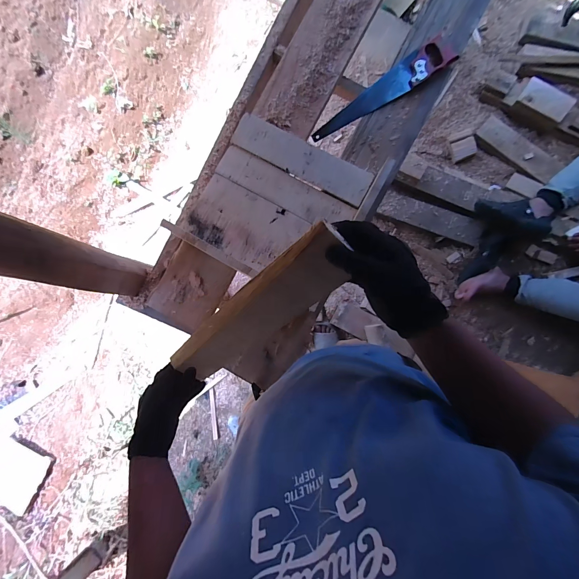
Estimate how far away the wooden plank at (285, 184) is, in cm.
79.1
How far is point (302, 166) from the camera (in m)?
0.775
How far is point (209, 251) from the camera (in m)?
0.720
